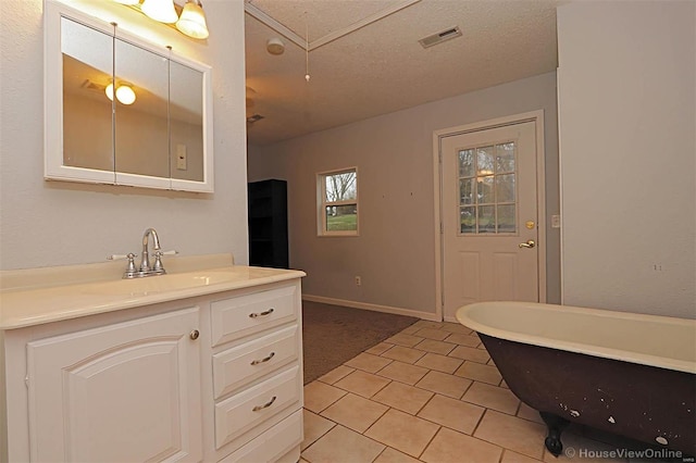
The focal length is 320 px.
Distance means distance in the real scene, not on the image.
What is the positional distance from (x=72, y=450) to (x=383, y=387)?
1678mm

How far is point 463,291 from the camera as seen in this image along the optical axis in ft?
11.1

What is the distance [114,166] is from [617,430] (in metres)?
2.33

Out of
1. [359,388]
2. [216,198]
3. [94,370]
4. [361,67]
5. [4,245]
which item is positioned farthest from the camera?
[361,67]

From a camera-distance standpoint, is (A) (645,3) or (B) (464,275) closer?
(A) (645,3)

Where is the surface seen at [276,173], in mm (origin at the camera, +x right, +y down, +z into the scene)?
(-1121, -916, 4984)

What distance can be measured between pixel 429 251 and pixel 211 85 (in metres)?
2.71

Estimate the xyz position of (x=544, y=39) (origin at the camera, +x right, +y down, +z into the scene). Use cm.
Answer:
(146, -142, 235)

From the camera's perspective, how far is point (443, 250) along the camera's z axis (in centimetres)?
351

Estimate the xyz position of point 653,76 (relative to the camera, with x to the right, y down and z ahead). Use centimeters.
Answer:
(169, -86, 175)

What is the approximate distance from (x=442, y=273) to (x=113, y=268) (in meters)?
3.00

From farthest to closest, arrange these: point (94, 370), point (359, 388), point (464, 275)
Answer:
point (464, 275) > point (359, 388) > point (94, 370)

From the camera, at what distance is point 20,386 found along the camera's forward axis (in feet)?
2.40

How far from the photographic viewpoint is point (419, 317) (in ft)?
11.9

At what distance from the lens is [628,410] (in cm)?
126

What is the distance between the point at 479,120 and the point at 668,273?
2.07 metres

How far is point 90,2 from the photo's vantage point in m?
1.26

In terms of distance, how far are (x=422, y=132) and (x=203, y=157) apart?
266 cm

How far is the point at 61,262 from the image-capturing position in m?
1.17

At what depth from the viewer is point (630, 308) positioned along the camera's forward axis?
184 cm

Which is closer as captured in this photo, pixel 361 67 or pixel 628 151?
pixel 628 151

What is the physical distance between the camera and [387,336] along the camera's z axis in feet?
10.1

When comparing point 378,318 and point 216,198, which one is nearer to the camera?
point 216,198
